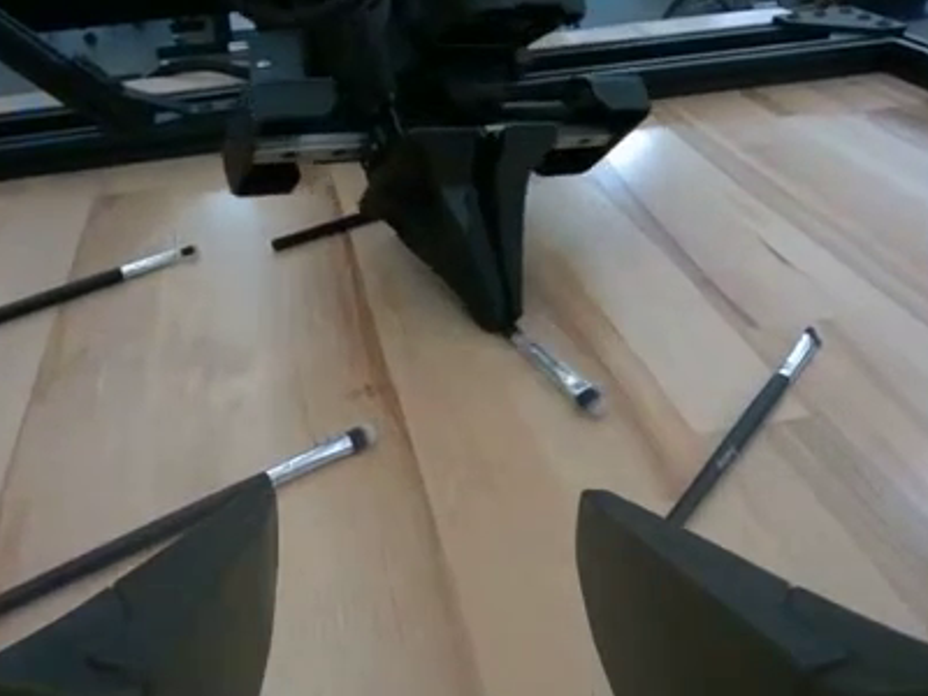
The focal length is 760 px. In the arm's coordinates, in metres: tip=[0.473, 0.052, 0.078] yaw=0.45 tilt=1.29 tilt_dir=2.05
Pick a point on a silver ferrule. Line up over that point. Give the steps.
Silver ferrule: at (803, 351)
Spot straight below the gripper: below the picture
Offset right in the picture ~ 0.145 m
Offset up in the picture ~ 0.153 m
Picture right, in the arm's axes = (cos(yaw), sin(yaw)) = (cos(0.45), sin(0.45)) = (0.900, 0.435)
Picture up, in the arm's axes = (-sin(yaw), cos(yaw)) = (-0.435, 0.900)
Move = offset right * picture right + offset up * picture up = 0.145 * (0.900, 0.435) + 0.153 * (-0.435, 0.900) = (0.064, 0.201) m
Target = tip + move = (0.473, 0.052) + (0.064, 0.201) = (0.537, 0.253) m
Distance to move = sqrt(0.064**2 + 0.201**2) = 0.211 m
Already lined up (within 0.02 m)? 0.211 >= 0.02, so no
